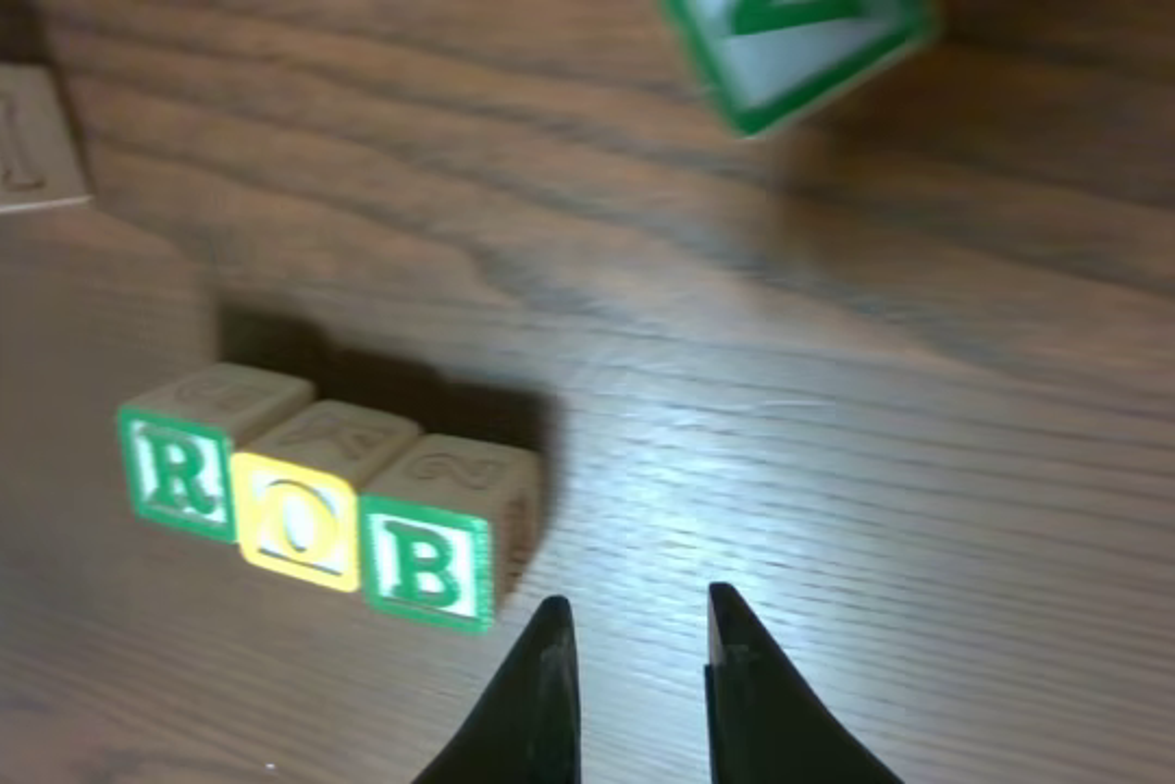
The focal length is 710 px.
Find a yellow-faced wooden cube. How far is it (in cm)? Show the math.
Pixel: (301, 471)
Opposite edges: (277, 571), (343, 403)
Span in pixels = sqrt((343 - 277)^2 + (571 - 403)^2) = 180 px
Actual span ≈ 4.1 cm
Distance from the camera = focal length * actual span / span in pixels = 710 * 4.1 / 180 = 16.2 cm
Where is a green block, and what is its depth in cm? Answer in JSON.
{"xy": [425, 545], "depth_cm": 14.6}
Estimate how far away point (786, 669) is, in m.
0.069
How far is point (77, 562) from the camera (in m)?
0.229
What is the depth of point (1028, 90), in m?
0.116
